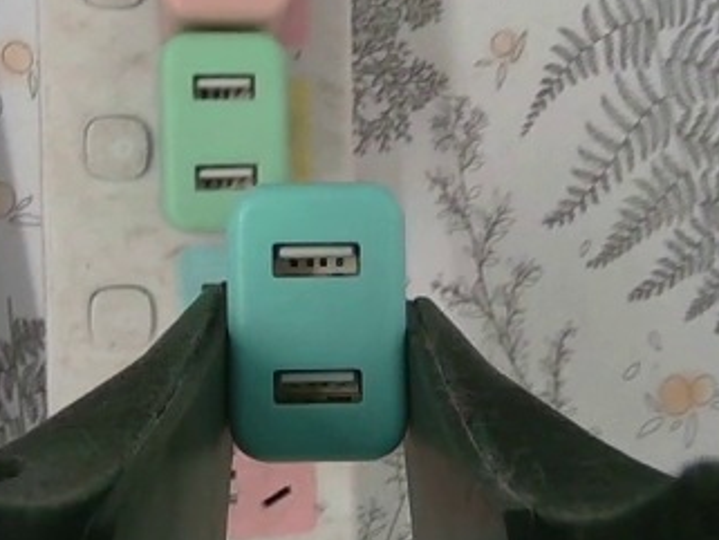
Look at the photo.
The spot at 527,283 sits 27.4 cm from the camera.
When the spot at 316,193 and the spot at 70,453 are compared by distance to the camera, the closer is the spot at 70,453.
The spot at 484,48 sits 26.2 cm from the camera.
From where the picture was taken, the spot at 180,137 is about 17.1 cm away.
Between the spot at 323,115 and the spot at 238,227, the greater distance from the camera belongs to the spot at 323,115.
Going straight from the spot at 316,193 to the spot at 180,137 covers 5.7 cm.
